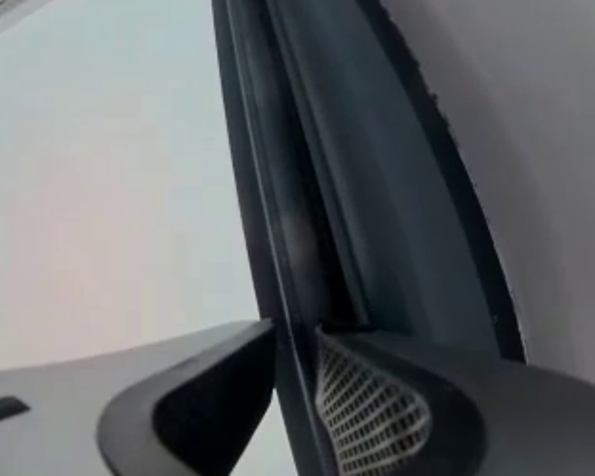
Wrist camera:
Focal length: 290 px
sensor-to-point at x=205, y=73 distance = 25.8cm
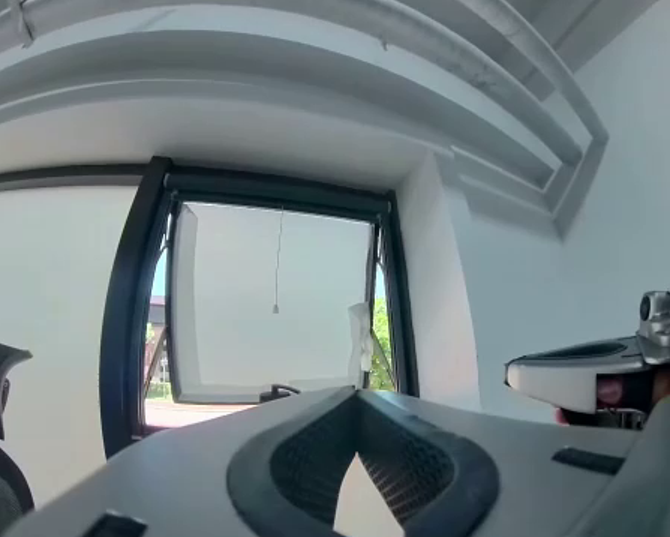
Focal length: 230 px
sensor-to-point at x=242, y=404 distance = 81.2cm
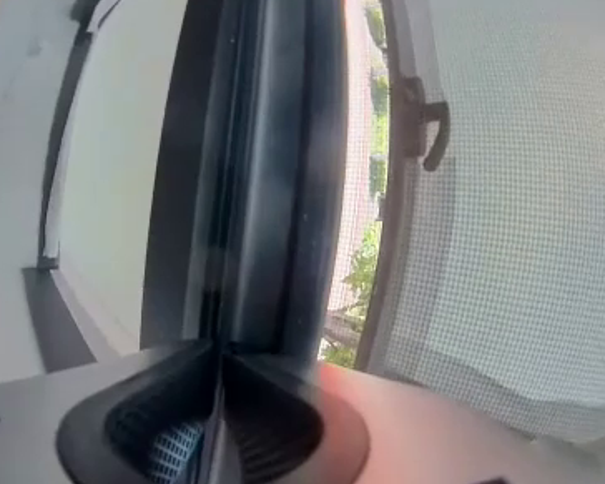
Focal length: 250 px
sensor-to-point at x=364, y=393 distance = 7.4cm
